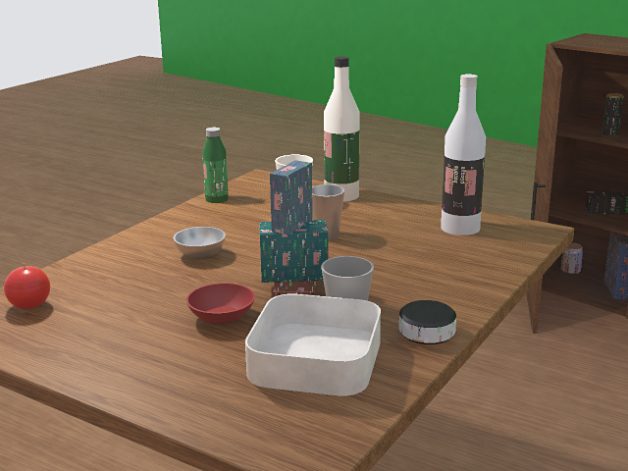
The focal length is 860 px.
Prompt: Any idea how far the box @ [290, 196] is from the bottle @ [341, 134]? Reply in plain English.
Response: I'd say 0.46 metres.

Prompt: Please report the distance between the lens and the bottle @ [341, 134]. Reply in plain English.
Response: It's roughly 1.80 metres from the lens.

Prompt: The box @ [290, 196] is how far from the camera? Reply in plain English.
Response: 1.37 metres or so.

